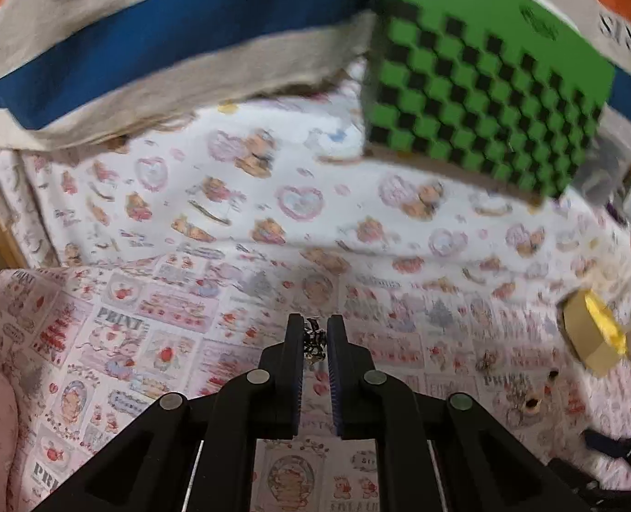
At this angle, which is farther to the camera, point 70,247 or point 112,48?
point 70,247

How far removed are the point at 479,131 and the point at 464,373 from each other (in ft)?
0.618

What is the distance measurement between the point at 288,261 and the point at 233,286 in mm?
57

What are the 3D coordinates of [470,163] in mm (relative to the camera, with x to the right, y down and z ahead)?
(102, -60, 157)

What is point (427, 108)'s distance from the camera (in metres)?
0.138

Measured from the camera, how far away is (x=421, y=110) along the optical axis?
0.139m

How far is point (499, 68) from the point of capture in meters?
0.109

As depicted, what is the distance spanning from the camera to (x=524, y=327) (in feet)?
0.794

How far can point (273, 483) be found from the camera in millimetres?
127

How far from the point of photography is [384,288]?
258 millimetres

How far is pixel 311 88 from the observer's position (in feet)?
0.661

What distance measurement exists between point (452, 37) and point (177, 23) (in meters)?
0.162

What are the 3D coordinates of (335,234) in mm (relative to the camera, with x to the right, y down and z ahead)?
(16, -18, 231)

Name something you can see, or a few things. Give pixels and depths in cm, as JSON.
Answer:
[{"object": "printed cloth", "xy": [139, 338], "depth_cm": 18.5}]

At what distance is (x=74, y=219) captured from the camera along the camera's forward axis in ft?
0.820

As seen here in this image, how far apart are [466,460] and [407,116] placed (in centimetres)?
16.2

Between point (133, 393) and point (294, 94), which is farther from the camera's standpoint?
point (294, 94)

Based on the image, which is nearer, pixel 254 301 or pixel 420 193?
pixel 420 193
